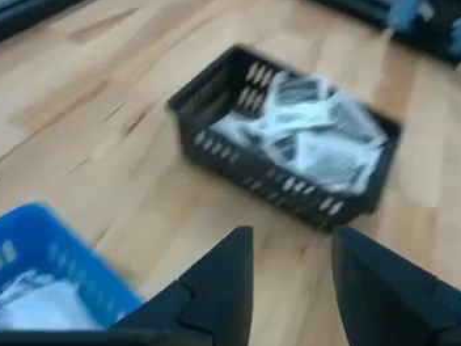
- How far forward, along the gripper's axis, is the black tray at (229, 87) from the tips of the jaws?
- 284 mm
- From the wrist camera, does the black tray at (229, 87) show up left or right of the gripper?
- left
